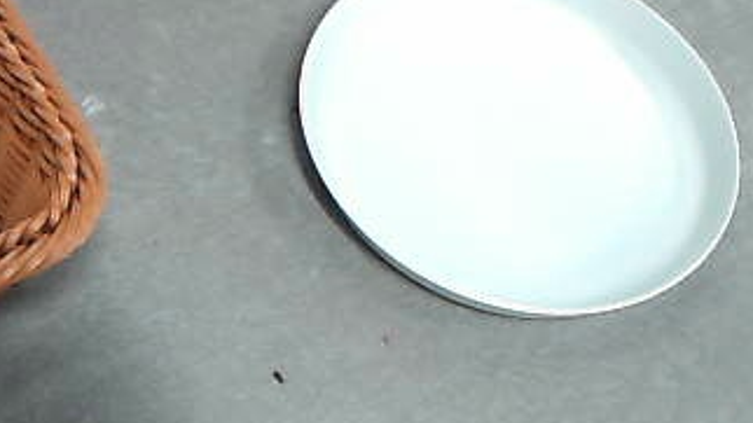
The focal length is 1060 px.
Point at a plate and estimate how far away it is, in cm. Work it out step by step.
Location: (517, 129)
Opposite edges: (305, 132), (735, 132)
Size in the image = 735 - 305 = 430 px
Physical size ≈ 18.4 cm
Distance = focal length * physical size / size in the image = 1060 * 18.4 / 430 = 45.4 cm
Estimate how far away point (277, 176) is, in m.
0.420
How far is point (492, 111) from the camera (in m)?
0.452
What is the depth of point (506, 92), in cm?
45.7
